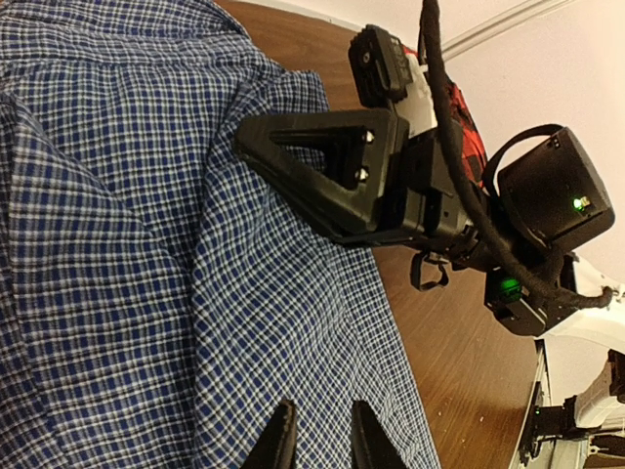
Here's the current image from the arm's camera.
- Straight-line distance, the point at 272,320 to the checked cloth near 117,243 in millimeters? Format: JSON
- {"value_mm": 83}
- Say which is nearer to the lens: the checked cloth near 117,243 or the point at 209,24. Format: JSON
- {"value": "checked cloth near 117,243"}
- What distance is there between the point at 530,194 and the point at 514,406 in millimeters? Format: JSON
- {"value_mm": 462}
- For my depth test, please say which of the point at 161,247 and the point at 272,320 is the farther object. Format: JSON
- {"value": "point at 272,320"}
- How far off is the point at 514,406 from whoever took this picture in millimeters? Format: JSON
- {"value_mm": 443}
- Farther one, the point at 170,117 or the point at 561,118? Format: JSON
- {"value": "point at 561,118"}
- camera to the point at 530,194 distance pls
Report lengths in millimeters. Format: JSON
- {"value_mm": 160}
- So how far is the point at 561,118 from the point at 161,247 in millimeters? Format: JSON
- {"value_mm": 708}
